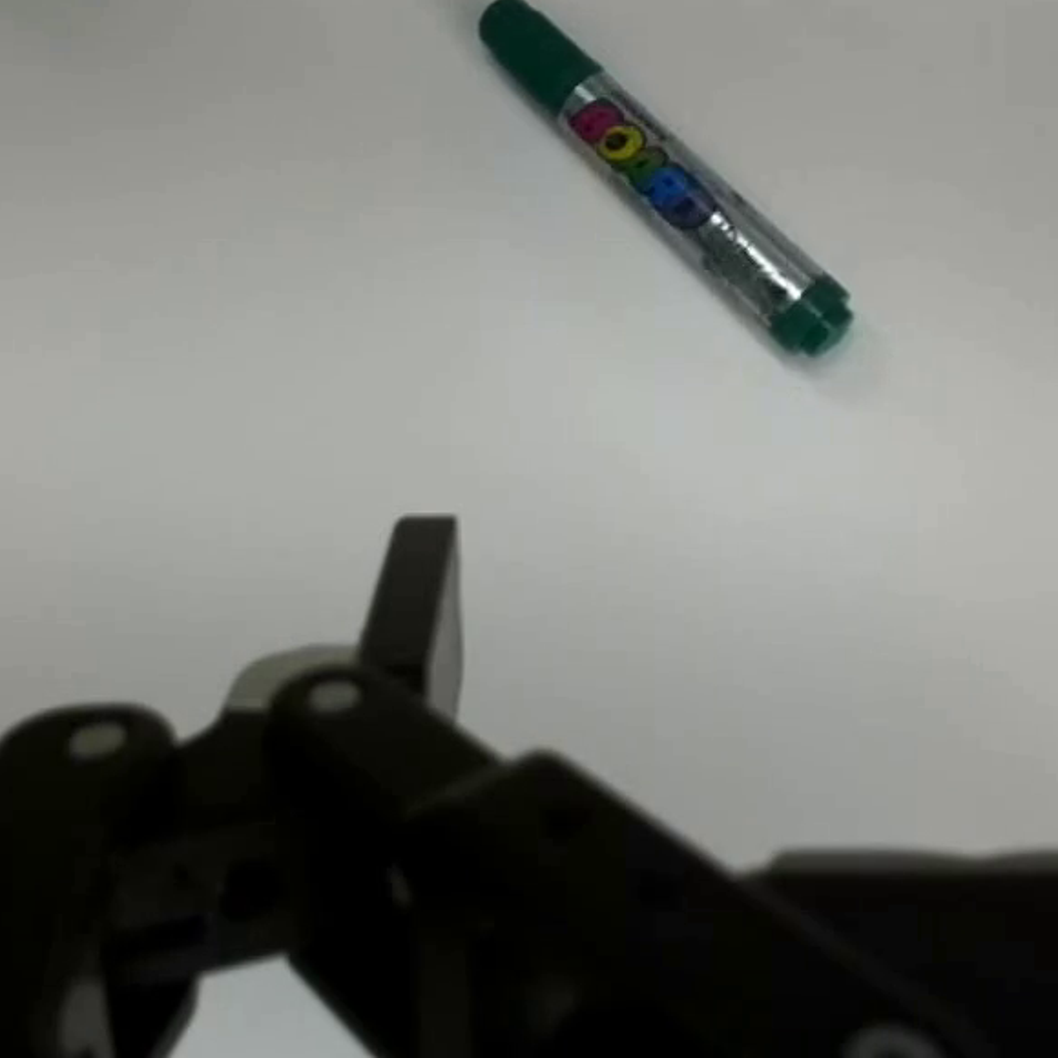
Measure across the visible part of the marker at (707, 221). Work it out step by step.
Physical size ≈ 12.5 cm
Edge pixels: (482, 16), (838, 341)
Apparent size = √((838 − 482)² + (341 − 16)²) = 482 px
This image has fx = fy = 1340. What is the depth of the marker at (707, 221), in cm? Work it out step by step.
Distance from the camera = focal length × physical size ÷ apparent size = 1340 × 12.5 ÷ 482 = 34.8 cm
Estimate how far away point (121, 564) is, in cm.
37.3
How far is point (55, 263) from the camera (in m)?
0.381
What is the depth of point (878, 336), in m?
0.325
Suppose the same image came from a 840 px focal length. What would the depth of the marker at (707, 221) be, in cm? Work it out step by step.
Distance from the camera = focal length × physical size ÷ apparent size = 840 × 12.5 ÷ 482 = 21.8 cm
